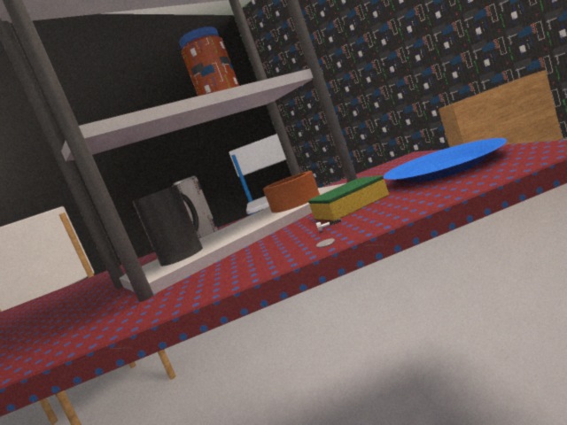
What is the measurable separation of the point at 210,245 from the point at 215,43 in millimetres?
359

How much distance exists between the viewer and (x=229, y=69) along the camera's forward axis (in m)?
0.713

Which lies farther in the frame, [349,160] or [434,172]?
[349,160]

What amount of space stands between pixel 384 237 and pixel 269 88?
1.168ft

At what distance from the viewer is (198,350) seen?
6.073 feet

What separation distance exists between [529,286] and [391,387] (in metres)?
0.653

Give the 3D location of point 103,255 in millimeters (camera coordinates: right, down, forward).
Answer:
(-301, 72, 652)

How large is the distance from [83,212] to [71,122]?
7.86 inches

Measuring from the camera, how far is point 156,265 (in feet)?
2.134

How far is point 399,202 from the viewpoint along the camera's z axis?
1.782 ft

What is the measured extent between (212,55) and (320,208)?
341mm

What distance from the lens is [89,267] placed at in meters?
1.850

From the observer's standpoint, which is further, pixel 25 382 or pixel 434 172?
pixel 434 172

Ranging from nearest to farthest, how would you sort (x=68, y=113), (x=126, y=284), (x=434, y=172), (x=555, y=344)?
(x=68, y=113), (x=434, y=172), (x=126, y=284), (x=555, y=344)

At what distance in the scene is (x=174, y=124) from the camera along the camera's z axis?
66.1 centimetres

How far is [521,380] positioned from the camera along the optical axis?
0.990m

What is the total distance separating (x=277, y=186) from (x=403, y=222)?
302 mm

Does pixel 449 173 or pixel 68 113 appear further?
pixel 449 173

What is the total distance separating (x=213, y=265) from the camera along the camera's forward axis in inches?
22.75

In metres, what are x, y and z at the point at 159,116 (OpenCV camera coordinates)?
(-0.177, -0.137, 0.559)

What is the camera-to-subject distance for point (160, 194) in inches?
23.43

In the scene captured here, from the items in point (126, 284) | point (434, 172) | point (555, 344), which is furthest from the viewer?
point (555, 344)

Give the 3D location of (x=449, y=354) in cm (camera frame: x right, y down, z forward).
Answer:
(50.2, 43.0, 118.1)
